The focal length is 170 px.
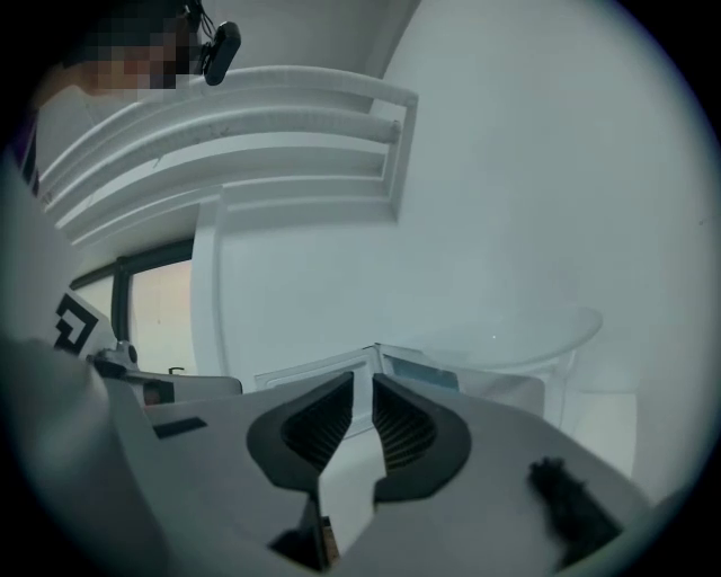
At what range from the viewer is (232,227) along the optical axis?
662 mm

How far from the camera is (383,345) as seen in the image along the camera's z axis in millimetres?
449

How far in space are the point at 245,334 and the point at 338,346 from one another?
0.389 meters

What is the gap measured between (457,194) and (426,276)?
14.80 inches

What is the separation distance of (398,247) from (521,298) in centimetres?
62.7

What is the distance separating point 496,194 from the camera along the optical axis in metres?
0.392

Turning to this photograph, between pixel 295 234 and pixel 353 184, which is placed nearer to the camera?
pixel 295 234

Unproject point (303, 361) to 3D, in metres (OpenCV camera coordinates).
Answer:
(-0.238, 0.302, 0.637)

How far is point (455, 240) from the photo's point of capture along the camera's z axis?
1.888ft

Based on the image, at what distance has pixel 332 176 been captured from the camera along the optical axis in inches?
34.86

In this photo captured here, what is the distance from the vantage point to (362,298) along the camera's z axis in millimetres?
772

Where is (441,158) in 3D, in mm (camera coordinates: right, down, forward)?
(310, -508, 543)

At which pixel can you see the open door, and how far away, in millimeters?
[320, 369], 409 millimeters

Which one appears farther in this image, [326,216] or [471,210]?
[326,216]

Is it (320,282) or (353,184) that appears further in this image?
(353,184)

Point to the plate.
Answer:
(530,335)

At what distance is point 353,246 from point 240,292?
1.805 ft

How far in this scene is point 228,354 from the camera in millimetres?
553

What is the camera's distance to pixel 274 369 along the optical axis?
0.595 m
